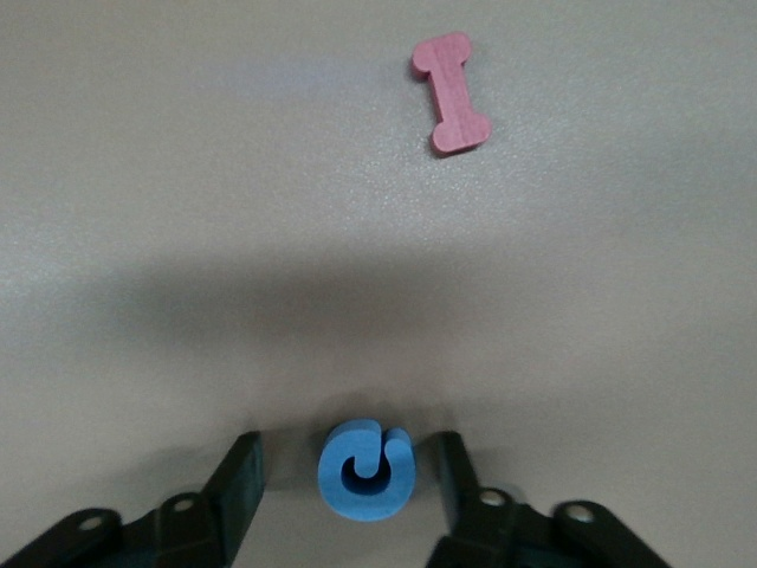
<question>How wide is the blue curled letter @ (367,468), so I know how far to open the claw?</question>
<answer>Around 1.2 inches, I'd say.</answer>
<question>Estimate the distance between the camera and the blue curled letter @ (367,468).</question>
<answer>5.5 inches.</answer>
